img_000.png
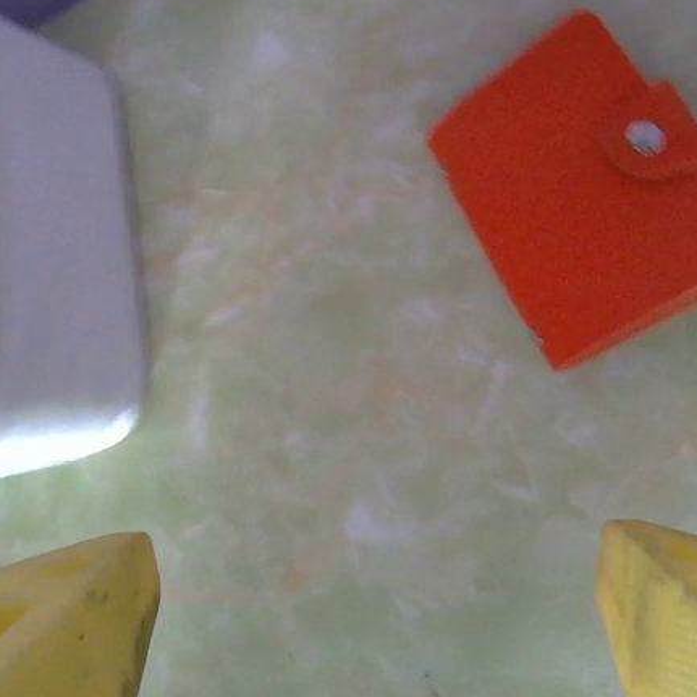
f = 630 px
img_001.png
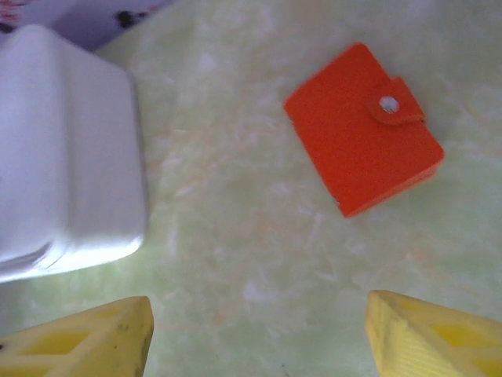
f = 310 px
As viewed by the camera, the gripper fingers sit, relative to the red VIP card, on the left.
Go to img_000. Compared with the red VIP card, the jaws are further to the left in the image.
